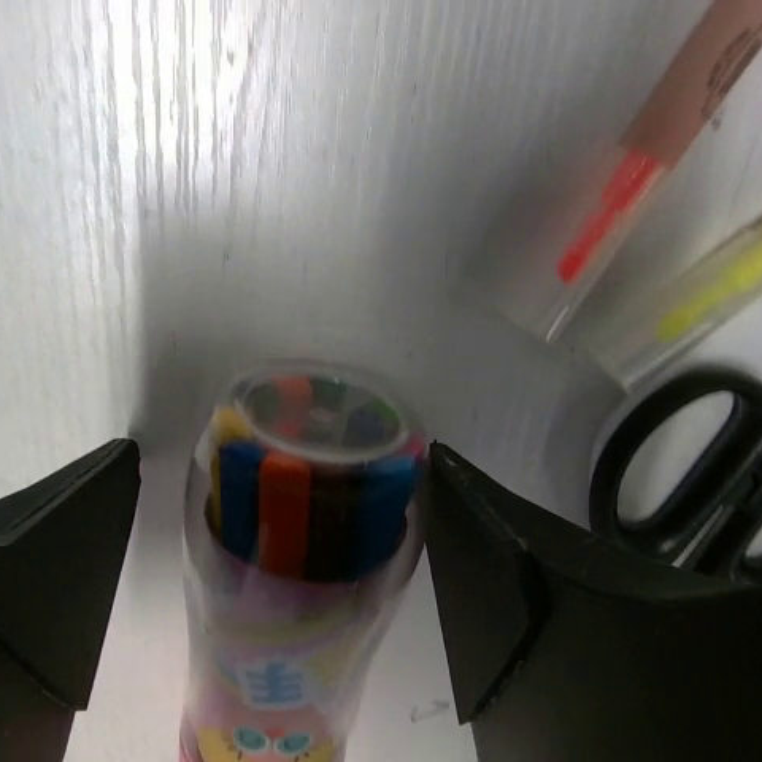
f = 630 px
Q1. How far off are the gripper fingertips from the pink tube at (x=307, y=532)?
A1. Looks like 4.2 centimeters.

